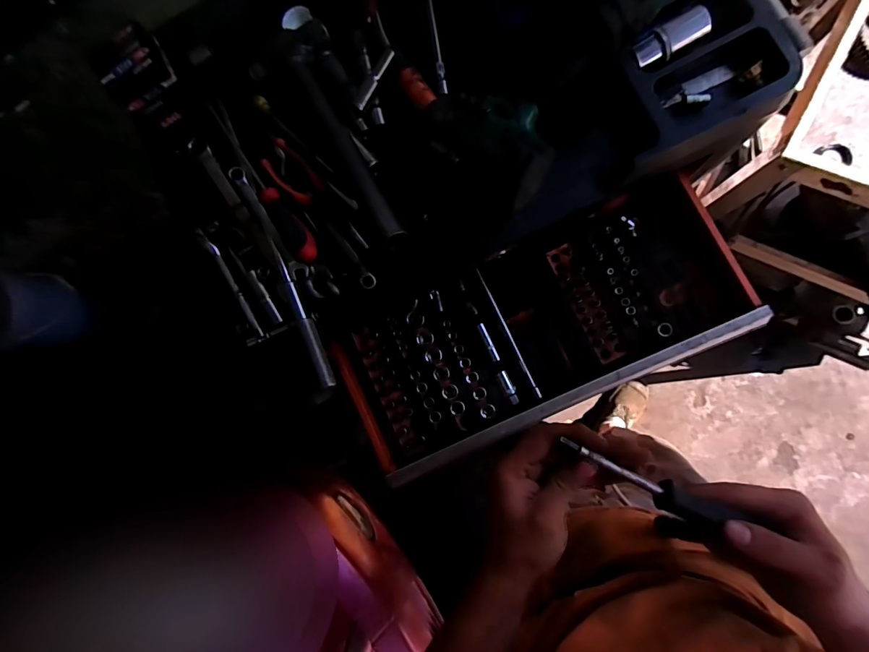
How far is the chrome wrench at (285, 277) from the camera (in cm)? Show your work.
Edges: (235, 166), (333, 387)
Real size across the view ≈ 29.5 cm
Apparent size = √((333 − 235)² + (387 − 166)²) = 242 px
Focal length ≈ 410 px
Distance from the camera = focal length × real size / apparent size = 410 × 29.5 / 242 = 50.0 cm
